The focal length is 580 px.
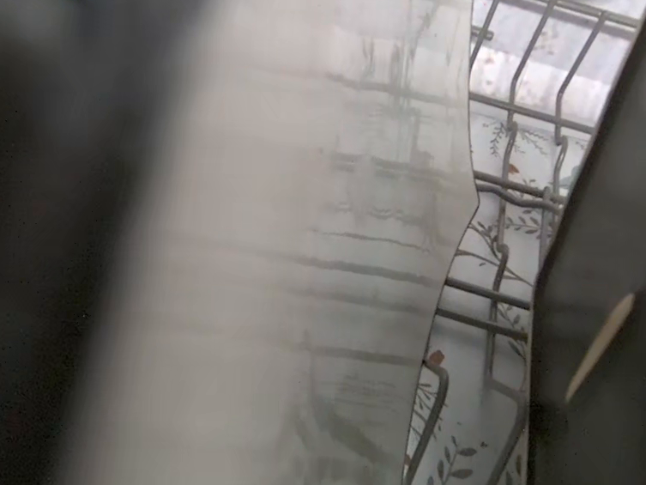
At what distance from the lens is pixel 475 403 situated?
0.25 metres

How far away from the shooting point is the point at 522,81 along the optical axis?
353mm

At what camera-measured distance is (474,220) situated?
299 mm

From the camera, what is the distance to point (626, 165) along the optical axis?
0.14 m

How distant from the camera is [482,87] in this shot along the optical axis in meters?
0.35

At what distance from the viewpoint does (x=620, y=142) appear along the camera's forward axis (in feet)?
0.49

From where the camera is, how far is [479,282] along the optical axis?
0.911ft
